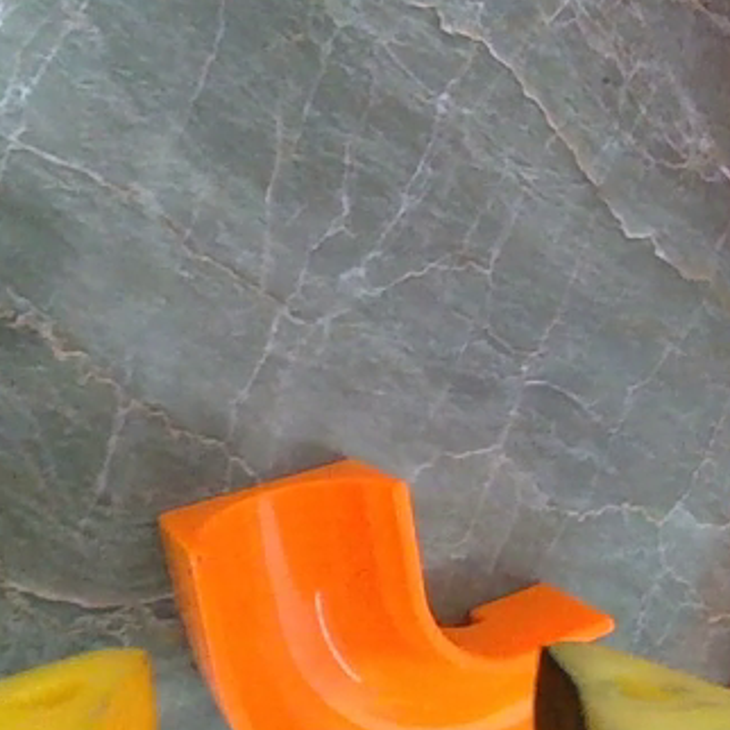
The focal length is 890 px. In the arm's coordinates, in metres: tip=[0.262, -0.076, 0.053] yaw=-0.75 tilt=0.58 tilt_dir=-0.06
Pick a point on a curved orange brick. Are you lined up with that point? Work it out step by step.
Curved orange brick: at (343, 667)
Going straight down, the gripper lands at: (245, 601)
Error right in the image ≈ 0.015 m
Error up in the image ≈ -0.013 m
Image right, in the arm's axes = (cos(yaw), sin(yaw)) = (cos(-0.75), sin(-0.75)) = (0.732, -0.682)
Image up, in the arm's axes = (-sin(yaw), cos(yaw)) = (0.682, 0.732)
Move = error right * image right + error up * image up = 0.015 * (0.732, -0.682) + (-0.013) * (0.682, 0.732) = (0.002, -0.020) m
Target = tip + move = (0.262, -0.076) + (0.002, -0.020) = (0.264, -0.096) m
Length of the move = sqrt(0.002^2 + (-0.020)^2) = 0.02010 m
Lined up (within 0.02 m)? 0.02010 >= 0.02, so no
